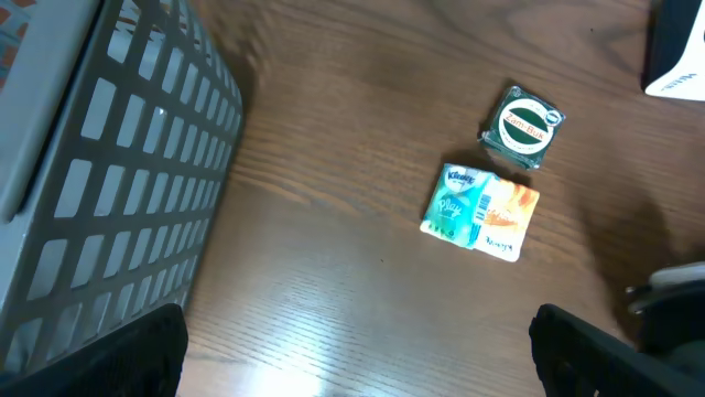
Aiming the tool tip at the grey lattice-walled plastic basket @ (121, 100) without moving forward requires 0.11m to the left and 0.04m up.
The dark green round-labelled Zam-Buk tin @ (527, 120) is located 0.34m from the end effector's fingertips.
The remaining forward travel before the fingers are even with the grey lattice-walled plastic basket @ (121, 100) is 0.10m.
